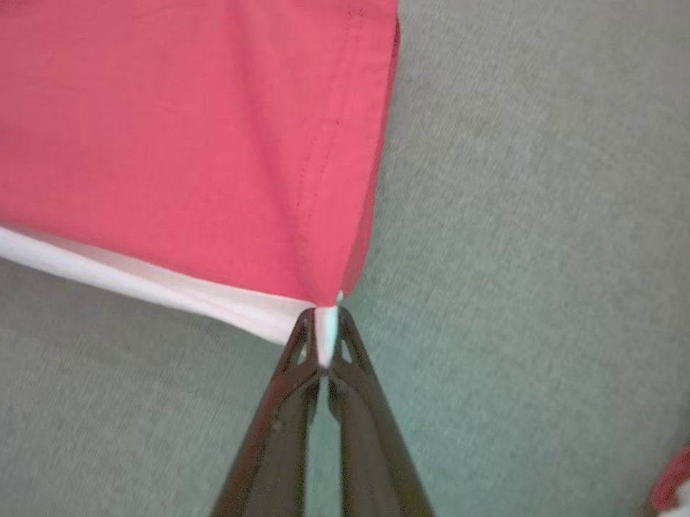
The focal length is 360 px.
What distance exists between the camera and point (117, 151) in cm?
14.0

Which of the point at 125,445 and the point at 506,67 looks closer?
the point at 125,445

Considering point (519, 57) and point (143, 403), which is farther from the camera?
point (519, 57)

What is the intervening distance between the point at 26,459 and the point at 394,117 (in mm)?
224

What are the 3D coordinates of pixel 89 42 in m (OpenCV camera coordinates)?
(-0.110, -0.094, 0.142)

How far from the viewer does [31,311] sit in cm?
14.2

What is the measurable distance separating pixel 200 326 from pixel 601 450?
0.583 feet

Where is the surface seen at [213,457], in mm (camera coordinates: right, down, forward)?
(-53, 81, 141)

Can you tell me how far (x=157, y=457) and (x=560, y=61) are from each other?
26.8cm

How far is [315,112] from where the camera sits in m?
0.138

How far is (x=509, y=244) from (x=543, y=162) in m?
0.046

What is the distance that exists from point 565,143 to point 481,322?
10.1 cm

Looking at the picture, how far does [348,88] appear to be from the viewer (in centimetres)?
13.8

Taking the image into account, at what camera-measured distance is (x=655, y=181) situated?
183mm

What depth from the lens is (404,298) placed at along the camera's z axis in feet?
0.514

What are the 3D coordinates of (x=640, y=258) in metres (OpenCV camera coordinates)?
(0.138, 0.000, 0.174)

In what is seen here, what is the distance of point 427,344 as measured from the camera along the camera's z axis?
6.08 inches

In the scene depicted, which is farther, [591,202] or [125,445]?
[591,202]

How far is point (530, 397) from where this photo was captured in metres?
0.156

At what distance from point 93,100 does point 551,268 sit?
0.700 feet

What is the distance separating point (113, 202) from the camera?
5.39 inches
